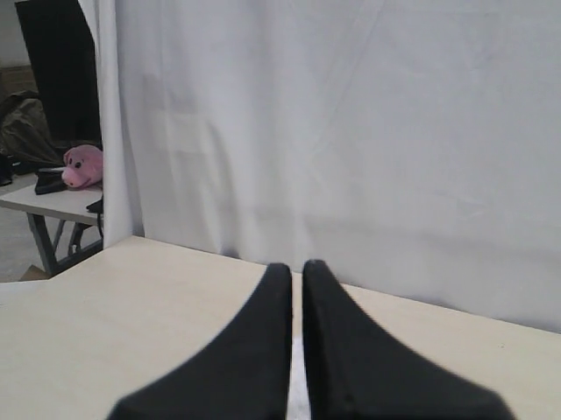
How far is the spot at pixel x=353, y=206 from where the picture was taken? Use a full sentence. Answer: The depth of the spot at pixel x=353, y=206 is 714mm.
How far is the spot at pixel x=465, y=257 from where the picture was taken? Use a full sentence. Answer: The depth of the spot at pixel x=465, y=257 is 658mm.
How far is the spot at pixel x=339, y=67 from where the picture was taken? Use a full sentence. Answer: The depth of the spot at pixel x=339, y=67 is 654mm.
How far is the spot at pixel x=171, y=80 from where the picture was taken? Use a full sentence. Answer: The depth of the spot at pixel x=171, y=80 is 770mm.
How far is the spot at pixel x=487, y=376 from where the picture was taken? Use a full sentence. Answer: The depth of the spot at pixel x=487, y=376 is 563mm.
